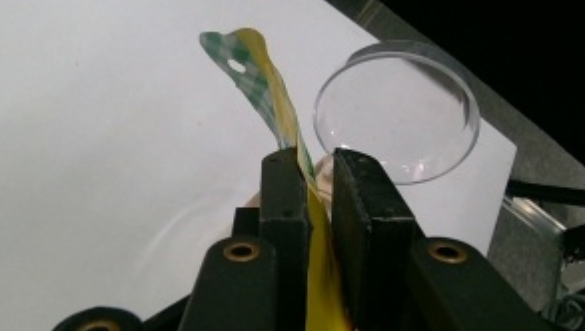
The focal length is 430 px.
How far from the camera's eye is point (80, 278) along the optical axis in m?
0.262

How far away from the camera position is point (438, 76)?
0.637 ft

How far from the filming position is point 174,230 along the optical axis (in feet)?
0.979

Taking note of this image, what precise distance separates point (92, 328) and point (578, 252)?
1.643 metres

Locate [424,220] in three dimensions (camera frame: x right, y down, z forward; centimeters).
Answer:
(11.7, 4.9, 38.8)

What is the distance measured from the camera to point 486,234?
0.410 m

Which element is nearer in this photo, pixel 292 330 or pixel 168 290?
pixel 292 330

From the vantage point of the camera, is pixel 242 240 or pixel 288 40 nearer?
pixel 242 240

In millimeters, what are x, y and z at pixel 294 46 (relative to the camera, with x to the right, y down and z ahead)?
(1, -113, 417)

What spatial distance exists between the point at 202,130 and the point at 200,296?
0.289m

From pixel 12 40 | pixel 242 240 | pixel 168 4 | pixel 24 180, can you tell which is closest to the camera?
pixel 242 240

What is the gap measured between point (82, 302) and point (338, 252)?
0.723 feet

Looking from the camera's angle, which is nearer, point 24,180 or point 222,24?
point 24,180

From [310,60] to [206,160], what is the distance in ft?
0.505

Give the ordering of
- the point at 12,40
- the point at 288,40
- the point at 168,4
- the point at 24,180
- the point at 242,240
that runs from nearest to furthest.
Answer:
the point at 242,240, the point at 24,180, the point at 12,40, the point at 168,4, the point at 288,40

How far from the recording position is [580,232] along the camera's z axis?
1409 mm

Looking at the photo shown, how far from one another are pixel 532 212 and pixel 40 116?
1.496 meters

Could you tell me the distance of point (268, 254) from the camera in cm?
7.3

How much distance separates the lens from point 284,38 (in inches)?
16.39

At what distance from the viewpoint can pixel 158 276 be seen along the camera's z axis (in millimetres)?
281

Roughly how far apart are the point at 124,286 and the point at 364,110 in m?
0.185

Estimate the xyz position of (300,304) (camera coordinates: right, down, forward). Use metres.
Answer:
(0.001, 0.027, 0.082)

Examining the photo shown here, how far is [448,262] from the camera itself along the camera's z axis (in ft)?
0.235
